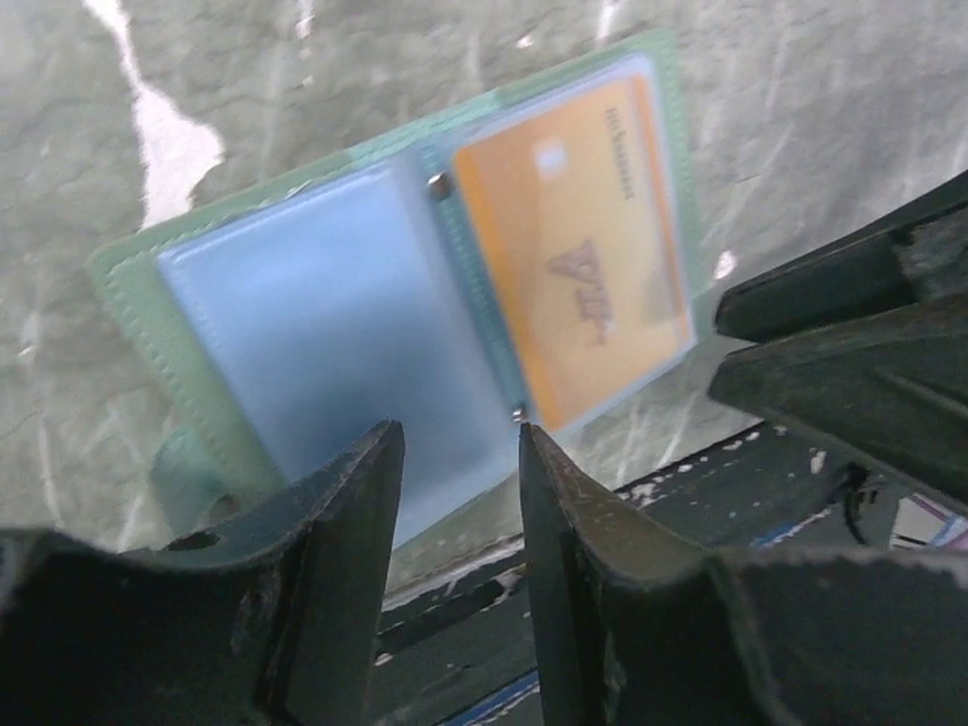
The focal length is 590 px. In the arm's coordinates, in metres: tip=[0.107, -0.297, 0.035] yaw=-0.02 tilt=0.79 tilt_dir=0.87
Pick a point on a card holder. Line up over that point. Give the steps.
Card holder: at (304, 318)
Going straight down, the gripper lands at: (458, 422)
Error right in the picture ≈ -0.039 m
Error up in the picture ≈ 0.033 m
Picture right, in the arm's axes = (cos(yaw), sin(yaw)) = (cos(-0.02), sin(-0.02)) = (1.000, -0.020)
Picture up, in the arm's axes = (-sin(yaw), cos(yaw)) = (0.020, 1.000)
Move = error right × picture right + error up × picture up = -0.039 × (1.000, -0.020) + 0.033 × (0.020, 1.000) = (-0.038, 0.034) m
Target = tip + move = (0.107, -0.297) + (-0.038, 0.034) = (0.069, -0.263) m
Distance to move = √((-0.038)² + 0.034²) = 0.051 m
Lined up already (within 0.02 m)? 0.051 ≥ 0.02, so no
